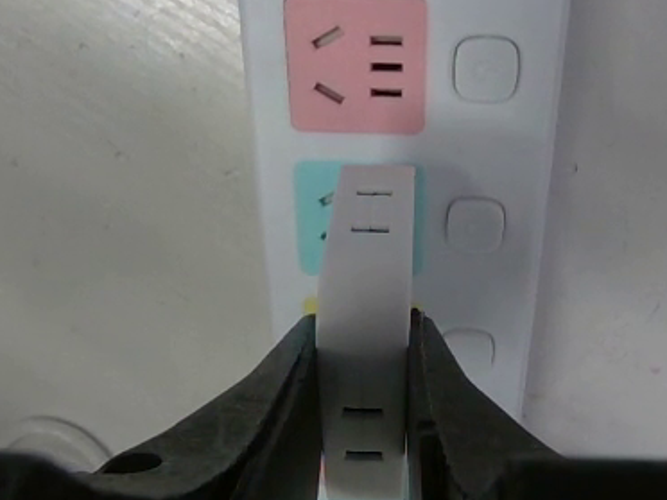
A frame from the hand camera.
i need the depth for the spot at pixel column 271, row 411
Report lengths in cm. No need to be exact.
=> Approx. 9 cm.
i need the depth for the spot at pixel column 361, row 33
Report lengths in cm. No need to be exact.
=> Approx. 16 cm.
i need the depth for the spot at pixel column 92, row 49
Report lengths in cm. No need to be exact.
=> Approx. 21 cm.
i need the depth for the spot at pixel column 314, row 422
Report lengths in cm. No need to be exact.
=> Approx. 9 cm.
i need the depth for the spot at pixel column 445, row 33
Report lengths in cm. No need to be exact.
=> Approx. 16 cm.
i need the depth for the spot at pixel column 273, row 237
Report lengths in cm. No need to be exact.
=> Approx. 20 cm.
